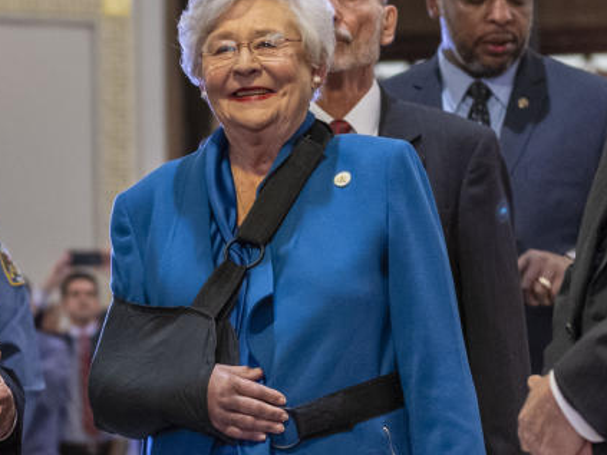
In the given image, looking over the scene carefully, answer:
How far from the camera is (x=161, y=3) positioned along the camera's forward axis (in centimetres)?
816

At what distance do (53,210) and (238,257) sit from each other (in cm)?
571

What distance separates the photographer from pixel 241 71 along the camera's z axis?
93.7 inches

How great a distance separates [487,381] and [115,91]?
554 centimetres

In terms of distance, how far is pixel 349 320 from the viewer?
2.26 meters

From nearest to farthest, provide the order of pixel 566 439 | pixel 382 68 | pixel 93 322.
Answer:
pixel 566 439 → pixel 93 322 → pixel 382 68

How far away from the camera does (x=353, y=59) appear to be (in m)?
3.19

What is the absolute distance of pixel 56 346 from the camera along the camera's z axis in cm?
661

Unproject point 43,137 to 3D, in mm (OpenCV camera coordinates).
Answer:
(-1283, -446, 7943)

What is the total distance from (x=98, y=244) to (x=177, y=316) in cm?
567

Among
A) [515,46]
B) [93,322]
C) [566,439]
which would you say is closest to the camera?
[566,439]

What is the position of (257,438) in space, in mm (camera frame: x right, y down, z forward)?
(-63, 287, 2205)

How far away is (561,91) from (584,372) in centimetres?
162

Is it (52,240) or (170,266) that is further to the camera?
(52,240)

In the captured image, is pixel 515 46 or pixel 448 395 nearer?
pixel 448 395

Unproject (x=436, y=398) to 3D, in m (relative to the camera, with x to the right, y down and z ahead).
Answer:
(0.18, 0.24, 2.24)

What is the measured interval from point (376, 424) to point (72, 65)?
6.04 m

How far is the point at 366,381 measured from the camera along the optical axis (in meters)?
2.26

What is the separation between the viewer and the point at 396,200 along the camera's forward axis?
7.65 ft

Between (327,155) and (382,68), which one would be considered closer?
(327,155)

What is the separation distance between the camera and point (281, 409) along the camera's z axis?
221 cm

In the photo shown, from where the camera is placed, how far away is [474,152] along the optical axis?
114 inches

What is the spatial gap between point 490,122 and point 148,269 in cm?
141
